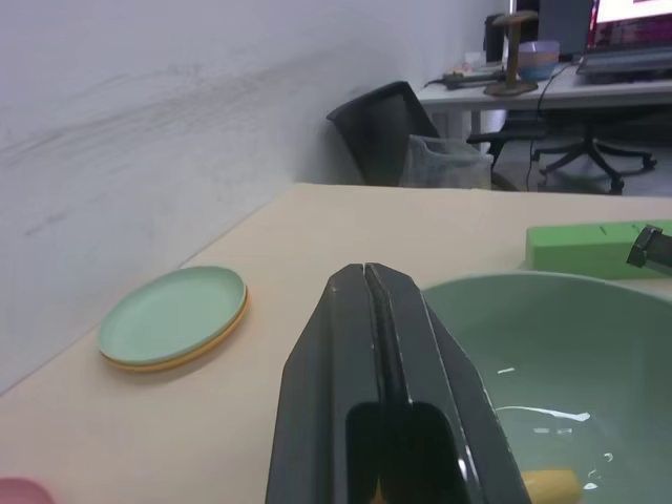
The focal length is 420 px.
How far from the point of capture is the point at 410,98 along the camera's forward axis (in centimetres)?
122.9

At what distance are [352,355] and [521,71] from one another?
153.5 centimetres

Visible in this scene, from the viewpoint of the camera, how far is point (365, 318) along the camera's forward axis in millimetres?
70

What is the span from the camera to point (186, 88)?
26.30 inches

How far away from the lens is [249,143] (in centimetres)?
79.1

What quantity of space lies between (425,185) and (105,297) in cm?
79.4

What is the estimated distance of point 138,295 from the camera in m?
0.600

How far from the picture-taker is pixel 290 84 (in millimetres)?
861

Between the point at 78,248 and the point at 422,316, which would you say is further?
the point at 78,248

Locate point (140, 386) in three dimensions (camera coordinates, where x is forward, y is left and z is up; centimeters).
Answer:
(48.7, 23.1, -15.8)

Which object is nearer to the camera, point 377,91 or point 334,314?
point 334,314

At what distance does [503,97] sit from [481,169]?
310 millimetres

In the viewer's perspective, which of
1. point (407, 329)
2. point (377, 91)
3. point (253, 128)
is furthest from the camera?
point (377, 91)

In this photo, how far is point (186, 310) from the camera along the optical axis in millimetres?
597

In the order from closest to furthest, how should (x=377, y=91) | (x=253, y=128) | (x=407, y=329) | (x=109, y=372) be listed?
(x=407, y=329)
(x=109, y=372)
(x=253, y=128)
(x=377, y=91)

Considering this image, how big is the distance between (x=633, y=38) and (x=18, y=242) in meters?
1.660

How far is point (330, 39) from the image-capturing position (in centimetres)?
94.3

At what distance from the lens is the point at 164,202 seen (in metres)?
0.640

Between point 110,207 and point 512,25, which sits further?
point 512,25

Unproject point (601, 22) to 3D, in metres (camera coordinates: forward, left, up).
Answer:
(1.303, -0.848, 0.739)

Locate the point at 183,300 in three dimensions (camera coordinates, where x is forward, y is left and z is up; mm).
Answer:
(623, 229, -71)

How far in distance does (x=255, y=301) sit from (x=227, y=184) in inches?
10.80
